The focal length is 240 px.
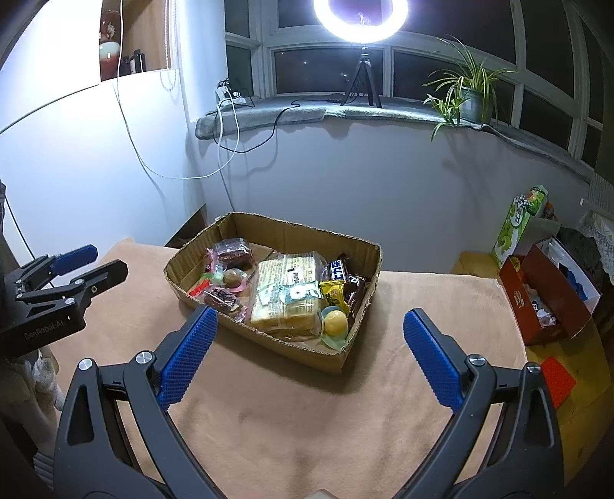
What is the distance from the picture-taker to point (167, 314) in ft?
0.965

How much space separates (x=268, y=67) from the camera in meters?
1.101

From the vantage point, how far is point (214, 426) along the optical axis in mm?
178

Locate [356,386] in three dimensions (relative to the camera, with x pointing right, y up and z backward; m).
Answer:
(0.052, -0.155, -0.218)

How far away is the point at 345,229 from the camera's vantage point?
2.571 ft

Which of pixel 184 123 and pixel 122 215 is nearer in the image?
pixel 122 215

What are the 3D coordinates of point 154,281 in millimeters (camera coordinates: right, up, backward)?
(-271, -67, -348)

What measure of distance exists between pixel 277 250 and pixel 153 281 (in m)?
0.232

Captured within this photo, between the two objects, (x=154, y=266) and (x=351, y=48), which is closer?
(x=154, y=266)

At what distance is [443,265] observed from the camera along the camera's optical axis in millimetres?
792

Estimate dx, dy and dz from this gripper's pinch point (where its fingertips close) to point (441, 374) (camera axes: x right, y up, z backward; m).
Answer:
(0.049, -0.013, 0.061)

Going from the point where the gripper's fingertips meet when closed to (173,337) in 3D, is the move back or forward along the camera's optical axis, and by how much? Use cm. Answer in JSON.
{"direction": "back", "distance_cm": 5.1}

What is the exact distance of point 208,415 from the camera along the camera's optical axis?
18.7 cm

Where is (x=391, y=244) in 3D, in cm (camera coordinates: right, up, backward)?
(28.5, -0.5, -78.2)

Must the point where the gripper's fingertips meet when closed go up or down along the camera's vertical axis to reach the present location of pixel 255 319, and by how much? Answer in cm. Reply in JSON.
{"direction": "down", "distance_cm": 5.1}

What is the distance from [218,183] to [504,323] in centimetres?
87.1

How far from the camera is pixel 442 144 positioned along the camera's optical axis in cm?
54.8

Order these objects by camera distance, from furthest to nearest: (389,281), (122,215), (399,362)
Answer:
1. (122,215)
2. (389,281)
3. (399,362)

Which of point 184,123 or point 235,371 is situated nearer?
point 235,371

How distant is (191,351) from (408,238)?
0.780 m

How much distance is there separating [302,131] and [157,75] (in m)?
0.488

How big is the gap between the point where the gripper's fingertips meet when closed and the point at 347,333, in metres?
0.148

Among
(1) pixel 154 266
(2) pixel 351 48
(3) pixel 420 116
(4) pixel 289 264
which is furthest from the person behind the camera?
(2) pixel 351 48

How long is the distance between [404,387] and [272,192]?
0.677m

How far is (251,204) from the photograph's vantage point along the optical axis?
80.4 cm

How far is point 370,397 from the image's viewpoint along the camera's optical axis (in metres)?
0.206

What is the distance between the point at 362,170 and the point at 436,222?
305 millimetres
